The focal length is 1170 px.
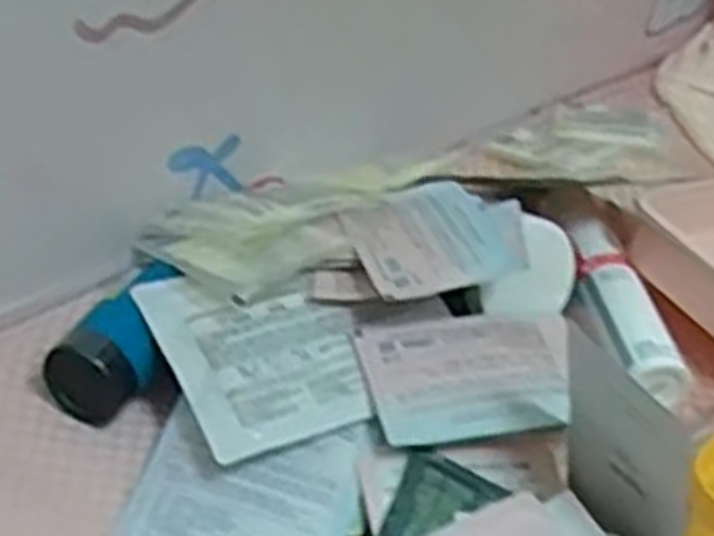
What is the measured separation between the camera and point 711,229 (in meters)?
0.803

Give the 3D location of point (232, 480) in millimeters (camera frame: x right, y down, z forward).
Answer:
(-63, 106, 588)

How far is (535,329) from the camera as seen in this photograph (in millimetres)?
663

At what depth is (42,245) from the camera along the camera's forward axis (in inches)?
26.71

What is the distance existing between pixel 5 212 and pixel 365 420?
23.6 centimetres

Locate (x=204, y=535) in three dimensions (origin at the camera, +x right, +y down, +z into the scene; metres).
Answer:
(-0.075, 0.132, 0.580)

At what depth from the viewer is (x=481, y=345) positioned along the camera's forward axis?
640mm

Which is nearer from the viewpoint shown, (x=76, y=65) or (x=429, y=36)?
(x=76, y=65)

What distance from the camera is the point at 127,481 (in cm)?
60.8

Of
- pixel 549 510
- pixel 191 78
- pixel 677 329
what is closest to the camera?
pixel 549 510

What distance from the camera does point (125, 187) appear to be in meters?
0.690

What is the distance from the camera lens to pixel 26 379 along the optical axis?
2.142ft

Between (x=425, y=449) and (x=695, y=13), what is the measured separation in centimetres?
63.2

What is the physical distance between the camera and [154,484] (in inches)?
23.47

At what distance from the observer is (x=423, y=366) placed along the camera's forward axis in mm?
624

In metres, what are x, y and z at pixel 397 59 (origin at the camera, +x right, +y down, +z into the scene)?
(0.028, -0.143, 0.805)

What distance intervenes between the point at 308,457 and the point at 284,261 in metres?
0.121

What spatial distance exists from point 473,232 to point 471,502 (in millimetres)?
159

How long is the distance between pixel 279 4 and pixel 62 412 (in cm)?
26.9

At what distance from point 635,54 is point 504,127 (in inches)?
6.54

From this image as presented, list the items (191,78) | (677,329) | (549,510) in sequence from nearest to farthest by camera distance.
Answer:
(549,510) → (191,78) → (677,329)

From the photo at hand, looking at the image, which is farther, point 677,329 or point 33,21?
point 677,329
